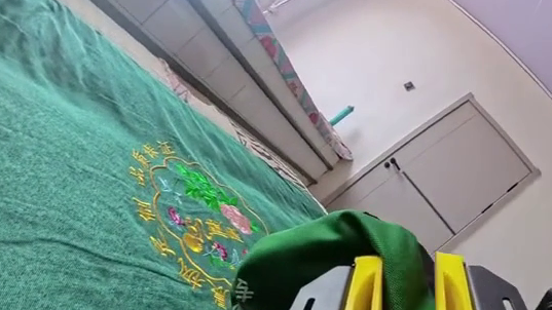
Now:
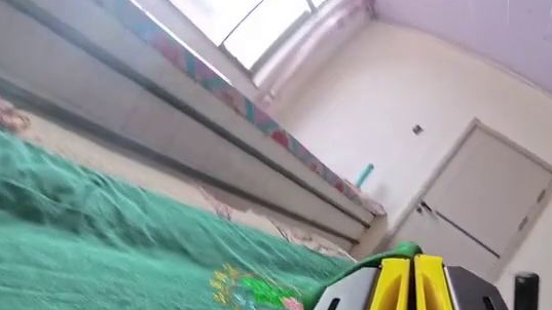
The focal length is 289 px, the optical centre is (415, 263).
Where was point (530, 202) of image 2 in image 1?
[500, 191]
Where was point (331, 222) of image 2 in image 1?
[294, 153]
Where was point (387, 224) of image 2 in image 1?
[350, 171]
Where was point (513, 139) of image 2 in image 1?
[501, 124]
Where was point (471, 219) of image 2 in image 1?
[437, 190]
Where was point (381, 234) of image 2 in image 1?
[342, 180]
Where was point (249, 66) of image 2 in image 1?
out of view
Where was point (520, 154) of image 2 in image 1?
[504, 141]
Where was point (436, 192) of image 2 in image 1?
[409, 153]
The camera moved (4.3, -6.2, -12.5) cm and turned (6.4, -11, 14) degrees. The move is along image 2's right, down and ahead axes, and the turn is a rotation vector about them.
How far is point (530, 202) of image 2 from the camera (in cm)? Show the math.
Same point in image 1: (500, 191)
Lens distortion: too large to triangulate
Estimated depth ≈ 305.4 cm
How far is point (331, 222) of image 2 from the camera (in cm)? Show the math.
Same point in image 1: (294, 153)
Lens distortion: too large to triangulate
Estimated depth ≈ 268.1 cm
